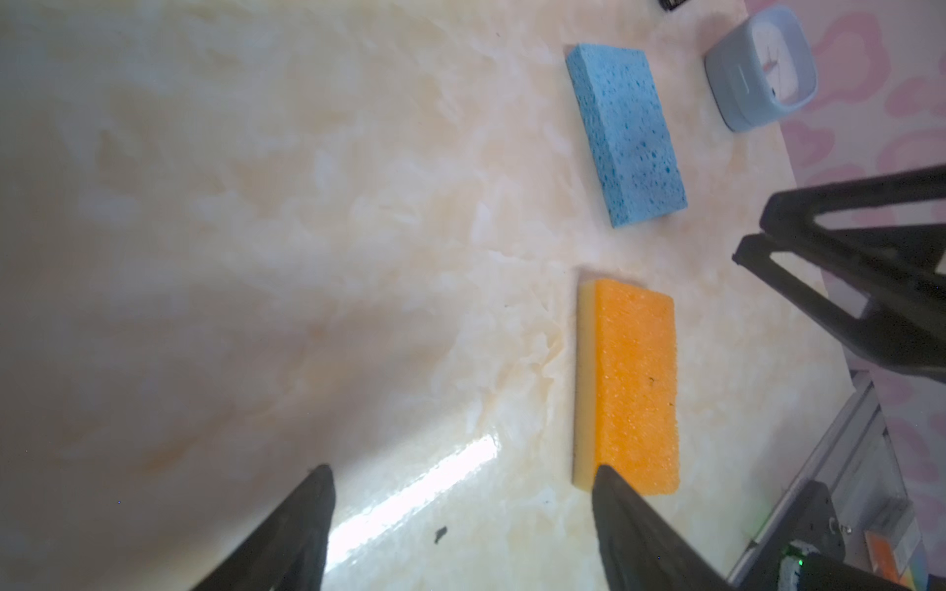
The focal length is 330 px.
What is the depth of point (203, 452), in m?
0.12
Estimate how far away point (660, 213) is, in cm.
24.1
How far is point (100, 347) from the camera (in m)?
0.11
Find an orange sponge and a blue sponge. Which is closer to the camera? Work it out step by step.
Orange sponge: at (625, 411), depth ≈ 19.2 cm
Blue sponge: at (612, 81), depth ≈ 23.4 cm
Depths: 19.2 < 23.4
Answer: orange sponge
